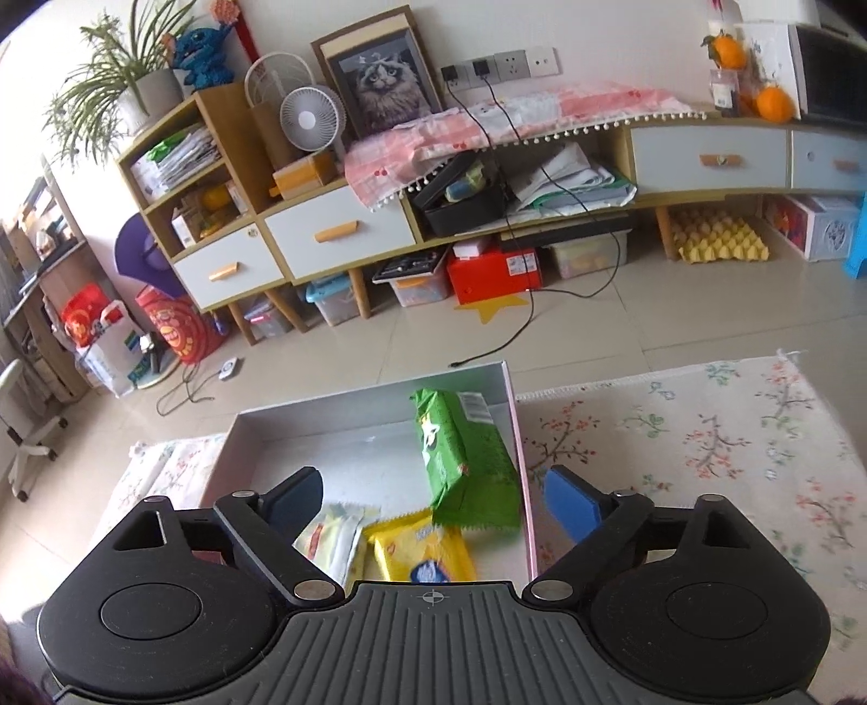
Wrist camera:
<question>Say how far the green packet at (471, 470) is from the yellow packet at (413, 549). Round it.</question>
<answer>roughly 6 centimeters</answer>
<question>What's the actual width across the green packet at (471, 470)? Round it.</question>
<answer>Approximately 5 centimeters.</answer>
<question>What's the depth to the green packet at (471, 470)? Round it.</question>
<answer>Somewhere near 24 centimeters.</answer>
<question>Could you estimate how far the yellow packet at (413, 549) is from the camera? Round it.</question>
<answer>Maybe 23 centimeters.</answer>
